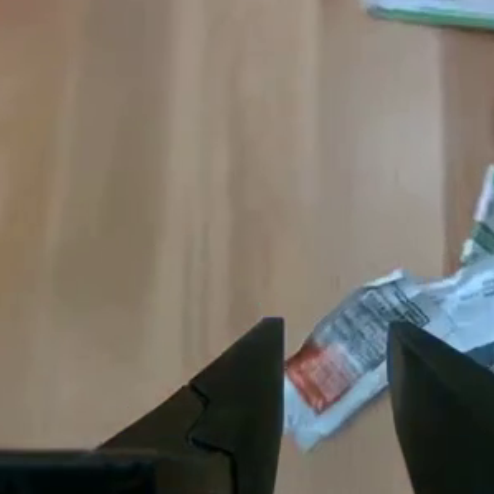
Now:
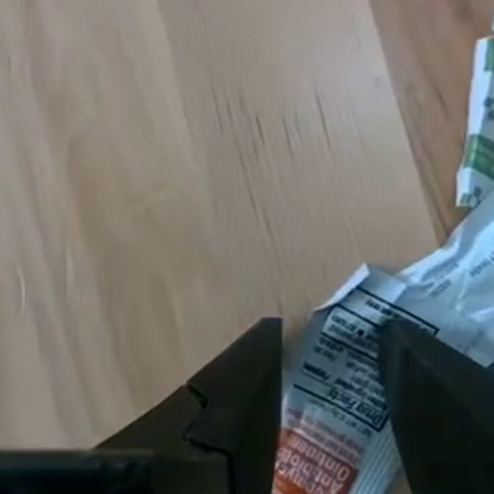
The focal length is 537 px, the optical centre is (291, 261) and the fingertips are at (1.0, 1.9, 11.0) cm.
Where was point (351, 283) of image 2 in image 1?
[388, 278]
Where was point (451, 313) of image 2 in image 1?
[443, 315]
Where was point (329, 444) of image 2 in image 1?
[341, 365]
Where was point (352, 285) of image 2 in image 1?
[389, 279]
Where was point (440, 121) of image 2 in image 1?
[464, 198]
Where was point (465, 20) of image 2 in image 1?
out of view
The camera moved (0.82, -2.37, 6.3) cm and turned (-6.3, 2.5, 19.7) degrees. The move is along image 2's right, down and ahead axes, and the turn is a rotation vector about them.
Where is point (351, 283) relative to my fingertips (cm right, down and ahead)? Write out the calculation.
Match in image 1: (388, 278)
Lens distortion: small
Without the rotation = (388, 278) rotated by (6.3, -2.5, -19.7) degrees = (355, 190)
Shift in y = 190 - 283 = -93 px
Pixels from centre = 190 - 261 = -71 px
Depth = (focal length × move down - pixels from centre × move ahead) / shift = (537 × (-2.37) - (-71) × 6.3) / (-93) = (-1272.69 - (-447.3)) / (-93) = -825.39 / (-93) = 8.9 cm
Right of the camera = (x - centre x) × depth / focal length = (351 - 291) × 8.9 / 537 = 1.0 cm
Down from the camera = (y - centre y) × depth / focal length = (283 - 261) × 8.9 / 537 = 0.4 cm
From the fingertips = (right, down, depth) - fingertips = (1.0, 0.4, 8.9) - (1.0, 1.9, 11.0) = (0.0, -1.5, -2.1) cm
Between the fingers? no
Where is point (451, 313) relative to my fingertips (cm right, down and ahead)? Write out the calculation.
Match in image 1: (443, 315)
Lens distortion: small
Without the rotation = (443, 315) rotated by (6.3, -2.5, -19.7) degrees = (418, 207)
Shift in y = 207 - 313 = -106 px
Pixels from centre = 207 - 261 = -54 px
Depth = (focal length × move down - pixels from centre × move ahead) / shift = (537 × (-2.37) - (-54) × 6.3) / (-106) = (-1272.69 - (-340.2)) / (-106) = -932.49 / (-106) = 8.8 cm
Right of the camera = (x - centre x) × depth / focal length = (451 - 291) × 8.8 / 537 = 2.6 cm
Down from the camera = (y - centre y) × depth / focal length = (313 - 261) × 8.8 / 537 = 0.9 cm
From the fingertips = (right, down, depth) - fingertips = (2.6, 0.9, 8.8) - (1.0, 1.9, 11.0) = (1.6, -1.0, -2.2) cm
Between the fingers? maybe
